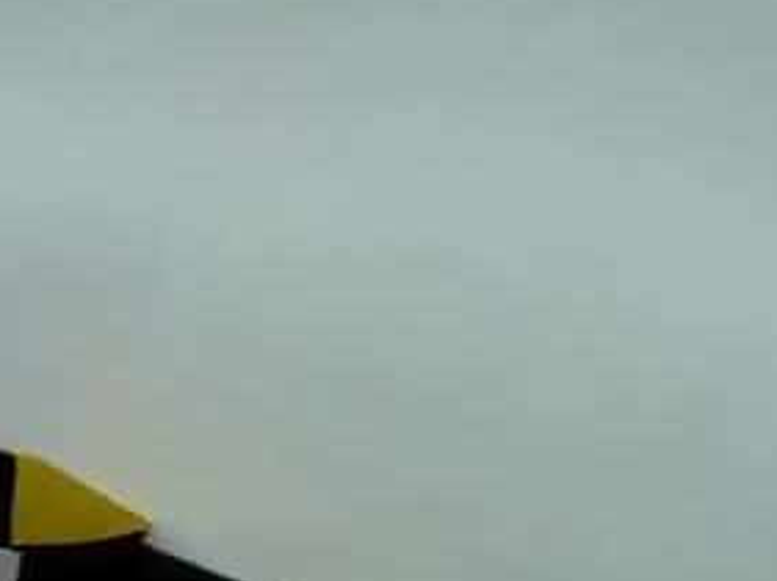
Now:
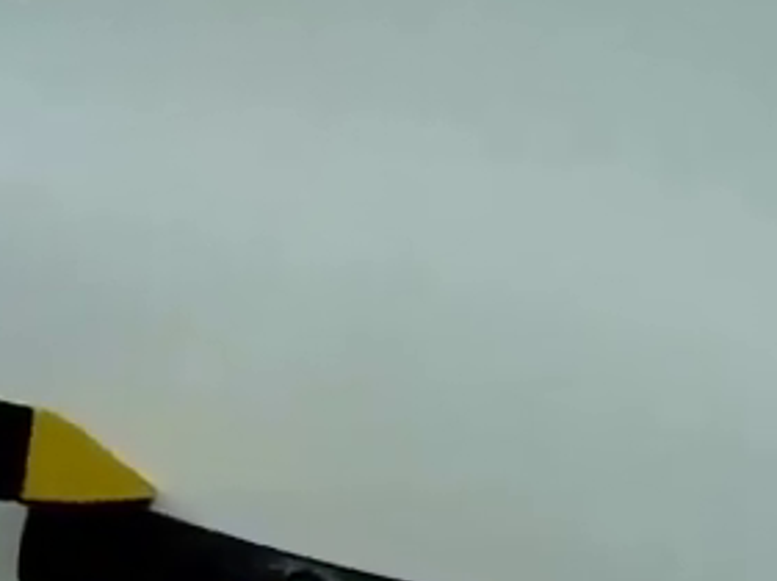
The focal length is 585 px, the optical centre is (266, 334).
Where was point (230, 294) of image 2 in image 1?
[221, 328]
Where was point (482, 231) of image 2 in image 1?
[484, 264]
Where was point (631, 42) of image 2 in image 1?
[648, 53]
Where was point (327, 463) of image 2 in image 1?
[319, 507]
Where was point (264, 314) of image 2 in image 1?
[255, 349]
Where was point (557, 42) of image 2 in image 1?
[568, 53]
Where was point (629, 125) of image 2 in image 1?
[644, 146]
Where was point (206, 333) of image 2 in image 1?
[196, 368]
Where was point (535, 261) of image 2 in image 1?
[539, 298]
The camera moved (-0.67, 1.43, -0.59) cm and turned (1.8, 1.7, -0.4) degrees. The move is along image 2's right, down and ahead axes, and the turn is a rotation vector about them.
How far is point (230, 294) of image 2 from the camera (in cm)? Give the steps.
In image 1: (221, 328)
Lens distortion: small
Corrected for the turn = (221, 328) rotated by (-1.8, -1.7, 0.4) degrees = (203, 346)
Shift in y = 346 - 294 = 52 px
Pixels from centre = 346 - 334 = 12 px
Depth = (focal length * move down - pixels from centre * move ahead) / shift = (585 * 1.43 - 12 * (-0.59)) / 52 = (836.55 - (-7.08)) / 52 = 843.63 / 52 = 16.2 cm
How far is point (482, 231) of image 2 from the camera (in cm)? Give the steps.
In image 1: (484, 264)
Lens distortion: too large to triangulate
Depth ~ 14.3 cm
